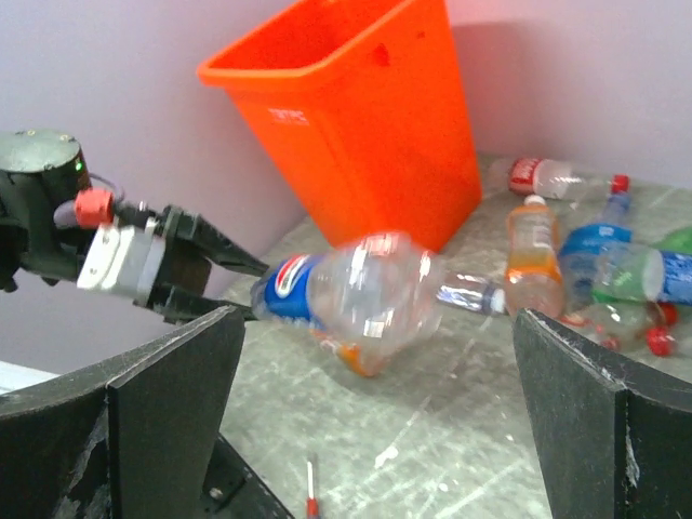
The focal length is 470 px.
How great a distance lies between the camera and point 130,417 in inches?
3.65

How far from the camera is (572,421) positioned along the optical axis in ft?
0.310

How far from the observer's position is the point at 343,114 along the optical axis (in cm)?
55.6

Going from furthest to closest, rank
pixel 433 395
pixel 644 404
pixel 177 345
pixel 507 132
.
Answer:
1. pixel 507 132
2. pixel 433 395
3. pixel 177 345
4. pixel 644 404

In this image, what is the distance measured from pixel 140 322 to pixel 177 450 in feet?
2.801

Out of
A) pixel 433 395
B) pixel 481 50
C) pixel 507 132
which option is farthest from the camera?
pixel 507 132

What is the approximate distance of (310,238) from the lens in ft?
3.164

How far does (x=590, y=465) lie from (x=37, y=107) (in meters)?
0.815

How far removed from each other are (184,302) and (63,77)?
523 mm

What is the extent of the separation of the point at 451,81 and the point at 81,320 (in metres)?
0.711

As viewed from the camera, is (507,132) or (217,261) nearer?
(217,261)

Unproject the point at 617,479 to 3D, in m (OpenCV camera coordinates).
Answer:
(0.046, 0.037, 0.074)

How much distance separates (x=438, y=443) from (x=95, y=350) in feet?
2.047

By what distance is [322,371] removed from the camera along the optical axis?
71.1 cm

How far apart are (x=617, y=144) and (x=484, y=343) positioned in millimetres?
395

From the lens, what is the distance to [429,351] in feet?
2.144

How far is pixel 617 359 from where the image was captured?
92 millimetres

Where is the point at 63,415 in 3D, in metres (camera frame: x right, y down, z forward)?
(-0.043, 0.024, 0.076)

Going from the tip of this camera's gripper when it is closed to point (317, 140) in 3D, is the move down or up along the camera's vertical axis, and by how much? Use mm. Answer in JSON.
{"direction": "up", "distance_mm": 174}

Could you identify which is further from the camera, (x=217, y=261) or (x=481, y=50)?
(x=481, y=50)

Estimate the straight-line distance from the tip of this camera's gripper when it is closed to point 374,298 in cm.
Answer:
9.2

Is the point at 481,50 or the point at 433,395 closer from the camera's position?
the point at 433,395

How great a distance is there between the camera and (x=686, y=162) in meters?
0.642

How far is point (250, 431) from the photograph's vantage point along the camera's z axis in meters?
0.688

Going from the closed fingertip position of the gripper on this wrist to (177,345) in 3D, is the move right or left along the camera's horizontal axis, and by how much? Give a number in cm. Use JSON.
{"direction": "left", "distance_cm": 4.9}

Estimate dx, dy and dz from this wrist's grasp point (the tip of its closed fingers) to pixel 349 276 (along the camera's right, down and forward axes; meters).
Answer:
(-0.008, -0.009, 0.098)

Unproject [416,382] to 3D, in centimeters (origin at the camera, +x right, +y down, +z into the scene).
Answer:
(9.7, 16.6, 62.9)
